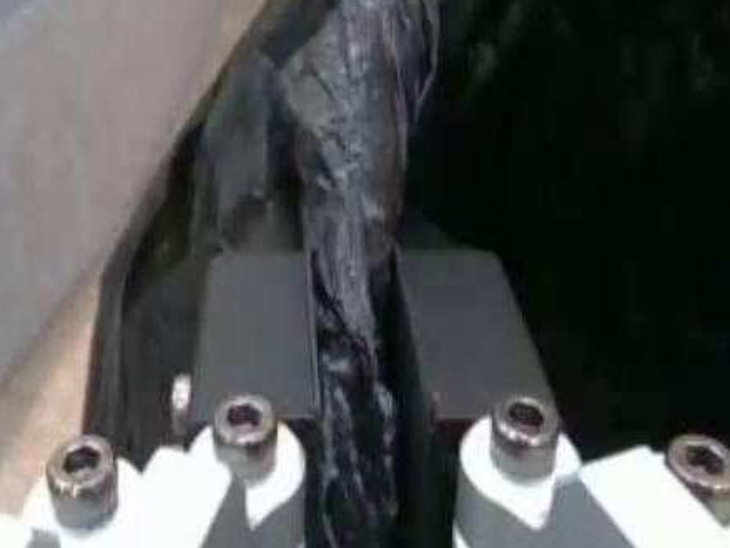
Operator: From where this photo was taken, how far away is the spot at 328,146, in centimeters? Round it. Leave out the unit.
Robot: 12
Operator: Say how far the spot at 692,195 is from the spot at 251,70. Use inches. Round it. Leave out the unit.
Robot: 5
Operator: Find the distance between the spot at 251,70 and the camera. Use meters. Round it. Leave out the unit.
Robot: 0.15
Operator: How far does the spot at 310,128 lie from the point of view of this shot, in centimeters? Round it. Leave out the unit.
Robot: 12
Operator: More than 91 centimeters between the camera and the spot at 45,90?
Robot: No
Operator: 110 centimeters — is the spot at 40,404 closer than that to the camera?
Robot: Yes
